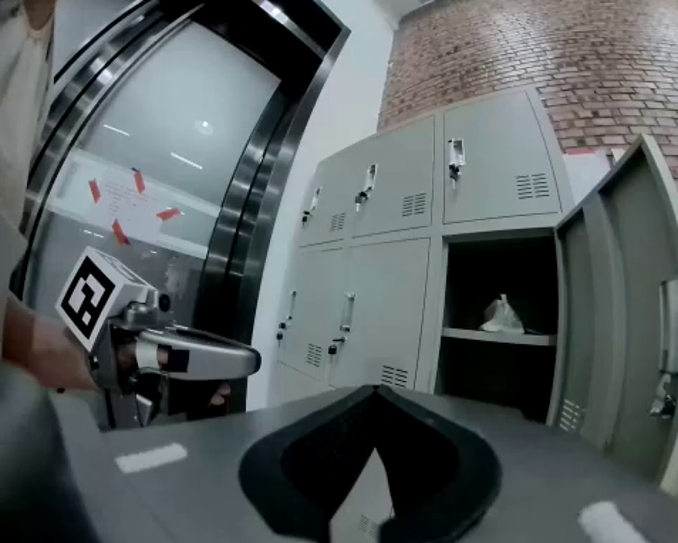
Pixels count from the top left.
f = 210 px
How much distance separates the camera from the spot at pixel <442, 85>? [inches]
42 inches.
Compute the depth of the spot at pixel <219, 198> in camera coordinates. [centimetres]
90 centimetres.
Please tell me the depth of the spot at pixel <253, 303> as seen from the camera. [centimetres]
78 centimetres.
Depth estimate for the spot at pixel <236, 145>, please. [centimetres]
95 centimetres.
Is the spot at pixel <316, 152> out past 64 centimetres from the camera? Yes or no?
Yes.
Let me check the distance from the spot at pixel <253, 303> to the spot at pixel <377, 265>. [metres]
0.48 metres.
